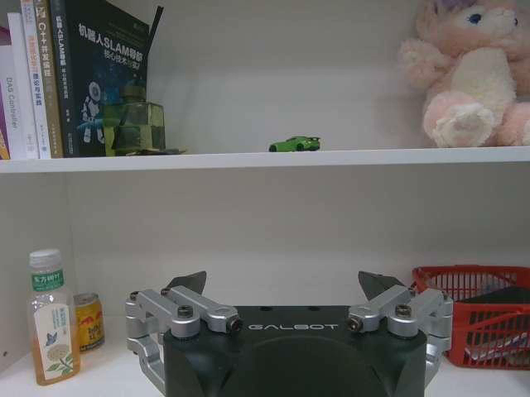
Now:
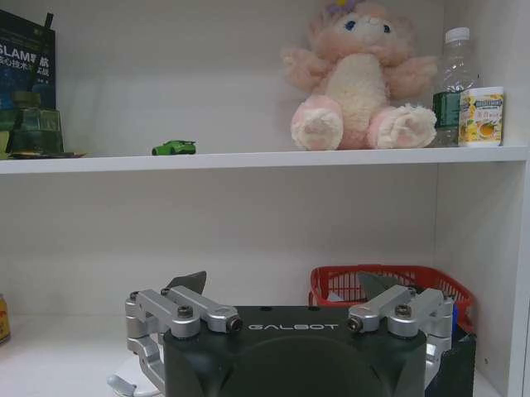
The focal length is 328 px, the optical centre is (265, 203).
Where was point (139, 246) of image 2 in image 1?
[227, 246]
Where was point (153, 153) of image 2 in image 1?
[271, 149]
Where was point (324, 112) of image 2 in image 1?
[479, 107]
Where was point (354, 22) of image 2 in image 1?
[479, 15]
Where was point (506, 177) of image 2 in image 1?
out of view
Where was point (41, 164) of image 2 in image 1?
[178, 159]
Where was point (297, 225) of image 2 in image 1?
[393, 224]
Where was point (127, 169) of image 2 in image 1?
[270, 165]
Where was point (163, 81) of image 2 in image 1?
[259, 77]
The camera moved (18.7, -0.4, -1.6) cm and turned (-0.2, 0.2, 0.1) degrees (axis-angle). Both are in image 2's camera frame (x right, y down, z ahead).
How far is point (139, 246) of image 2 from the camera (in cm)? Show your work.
In image 1: (227, 246)
Lens distortion: small
Corrected for the turn = (227, 246) rotated by (0.2, -0.2, -0.1) degrees = (226, 245)
Shift in x = 226 - 139 = 87 px
Pixels from centre = 226 - 265 = -39 px
Depth = (focal length * move right - pixels from centre * move ahead) / shift = (328 * 18.7 - (-39) * (-1.6)) / 87 = (6133.6 - 62.4) / 87 = 6071.2 / 87 = 69.8 cm
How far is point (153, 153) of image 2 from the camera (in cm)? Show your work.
In image 1: (271, 149)
Lens distortion: small
Corrected for the turn = (271, 149) rotated by (0.2, -0.2, -0.1) degrees = (270, 148)
Shift in x = 270 - 153 = 117 px
Pixels from centre = 270 - 265 = 5 px
Depth = (focal length * move right - pixels from centre * move ahead) / shift = (328 * 18.7 - 5 * (-1.6)) / 117 = (6133.6 - (-8)) / 117 = 6141.6 / 117 = 52.5 cm
